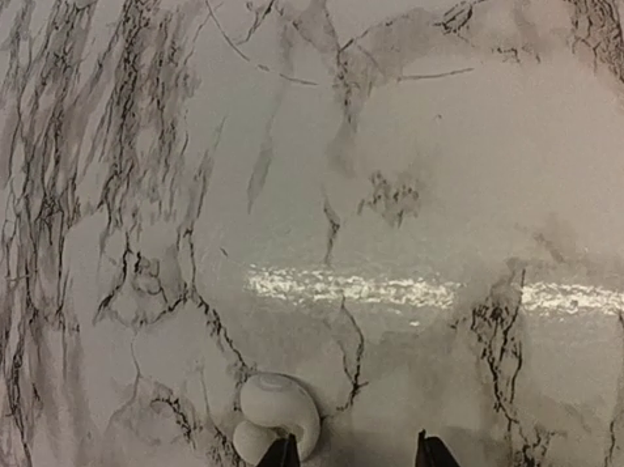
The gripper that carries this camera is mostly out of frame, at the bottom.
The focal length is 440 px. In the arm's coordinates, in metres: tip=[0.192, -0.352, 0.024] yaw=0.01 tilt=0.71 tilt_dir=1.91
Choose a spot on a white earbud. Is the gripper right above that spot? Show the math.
White earbud: pixel (274, 402)
Where the gripper would land: (372, 444)
Gap right in the image ≈ -0.026 m
Gap up in the image ≈ 0.010 m
Image right, in the arm's axes = (cos(yaw), sin(yaw)) = (cos(0.01), sin(0.01)) = (1.000, 0.010)
Image up, in the arm's axes = (-sin(yaw), cos(yaw)) = (-0.010, 1.000)
Move = gap right · image right + gap up · image up = -0.026 · (1.000, 0.010) + 0.010 · (-0.010, 1.000) = (-0.026, 0.010) m
Target = tip + move = (0.192, -0.352) + (-0.026, 0.010) = (0.166, -0.342) m
Distance to move = √((-0.026)² + 0.010²) = 0.028 m
Lined up (within 0.02 m)? 0.028 ≥ 0.02, so no
